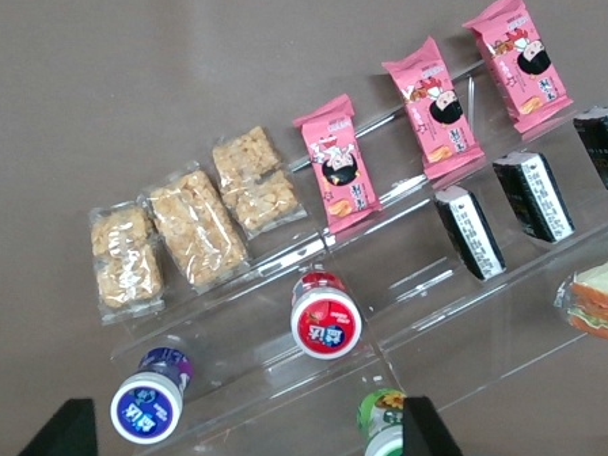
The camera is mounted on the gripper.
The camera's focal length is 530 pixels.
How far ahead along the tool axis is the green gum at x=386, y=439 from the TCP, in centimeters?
The green gum at x=386, y=439: 19.4 centimeters.

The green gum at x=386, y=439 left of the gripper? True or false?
false

